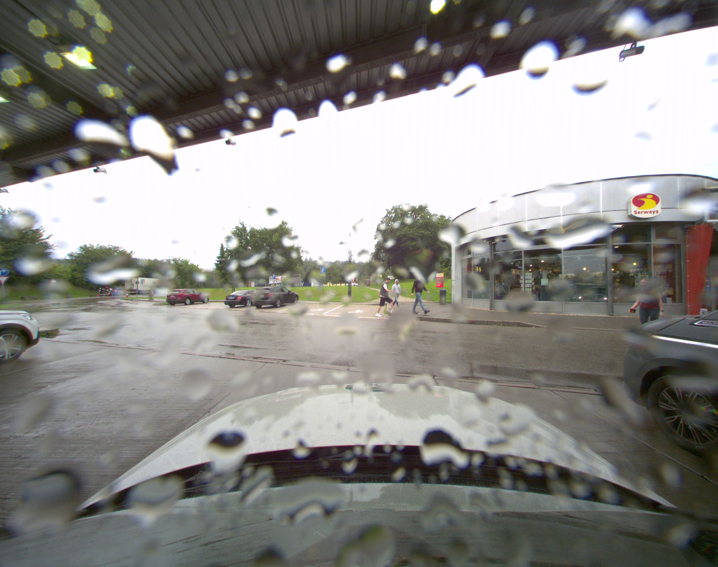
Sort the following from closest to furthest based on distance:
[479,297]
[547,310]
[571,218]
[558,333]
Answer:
[558,333] → [571,218] → [547,310] → [479,297]

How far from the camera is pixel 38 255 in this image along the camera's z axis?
1600 inches

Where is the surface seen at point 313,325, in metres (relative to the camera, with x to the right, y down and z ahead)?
(-1.93, 1.65, 10.17)

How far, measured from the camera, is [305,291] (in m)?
31.3

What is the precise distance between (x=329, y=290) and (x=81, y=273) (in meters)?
56.1

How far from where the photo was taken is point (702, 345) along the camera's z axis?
2313 mm

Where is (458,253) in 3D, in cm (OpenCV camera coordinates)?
(590, -177, 1681)

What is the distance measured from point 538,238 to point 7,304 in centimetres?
1835

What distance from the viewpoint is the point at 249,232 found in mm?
55463

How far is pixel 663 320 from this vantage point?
267 cm

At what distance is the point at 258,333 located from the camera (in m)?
8.76

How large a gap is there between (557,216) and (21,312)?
55.8 feet

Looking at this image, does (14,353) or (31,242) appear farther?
(31,242)

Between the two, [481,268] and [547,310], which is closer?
[547,310]

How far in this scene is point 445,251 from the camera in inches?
1664

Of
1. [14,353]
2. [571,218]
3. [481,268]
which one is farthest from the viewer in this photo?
[481,268]

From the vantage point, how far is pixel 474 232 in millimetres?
14592

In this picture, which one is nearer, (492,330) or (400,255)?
(492,330)

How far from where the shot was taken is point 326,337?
7812 millimetres

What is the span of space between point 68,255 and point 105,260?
212 inches

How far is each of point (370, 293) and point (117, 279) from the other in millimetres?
63726

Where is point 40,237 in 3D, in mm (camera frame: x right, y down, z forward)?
(-51488, -6924, 42682)

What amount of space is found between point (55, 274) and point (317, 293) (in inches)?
1976
